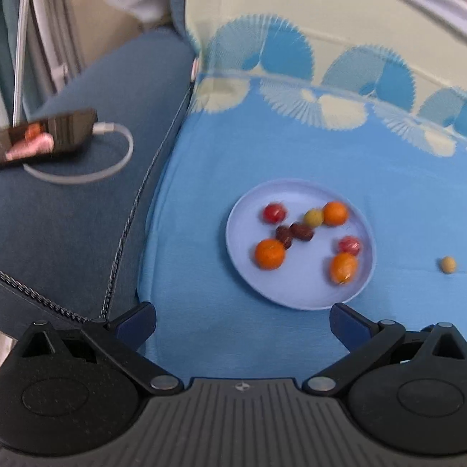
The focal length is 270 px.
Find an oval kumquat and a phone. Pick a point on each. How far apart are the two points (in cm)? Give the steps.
Oval kumquat: at (343, 268), depth ≈ 30.4 cm
Phone: at (37, 138), depth ≈ 20.1 cm
Difference in the image plane ≈ 36.2 cm
Depth difference = 30.4 - 20.1 = 10.3 cm
Total distance = sqrt(difference in the image plane^2 + depth difference^2) = sqrt(36.2^2 + 10.3^2) = 37.6 cm
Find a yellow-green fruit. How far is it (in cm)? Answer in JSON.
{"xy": [314, 217], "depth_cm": 35.7}
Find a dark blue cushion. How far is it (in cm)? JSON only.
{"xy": [55, 234], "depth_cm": 18.9}
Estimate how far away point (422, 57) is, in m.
0.459
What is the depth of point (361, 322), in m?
0.104
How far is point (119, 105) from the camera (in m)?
0.295
